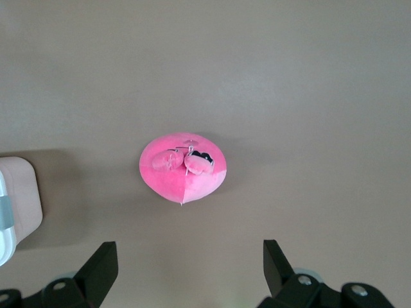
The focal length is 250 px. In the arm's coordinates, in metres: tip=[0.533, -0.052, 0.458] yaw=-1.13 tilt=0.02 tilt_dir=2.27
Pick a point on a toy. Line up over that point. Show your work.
Toy: pixel (183, 169)
Going straight down, the gripper lands at: (202, 169)
Offset right in the picture ≈ -0.037 m
Offset up in the picture ≈ -0.004 m
Picture right, in the arm's axes = (cos(yaw), sin(yaw)) = (cos(-1.13), sin(-1.13)) = (0.427, -0.904)
Picture up, in the arm's axes = (-sin(yaw), cos(yaw)) = (0.904, 0.427)
Move = offset right × picture right + offset up × picture up = -0.037 × (0.427, -0.904) + (-0.004) × (0.904, 0.427) = (-0.019, 0.032) m
Goal = tip + move = (0.533, -0.052) + (-0.019, 0.032) = (0.514, -0.020) m
Length of the move = √((-0.019)² + 0.032²) = 0.037 m
Lined up before the move (within 0.02 m)? 0.037 ≥ 0.02, so no
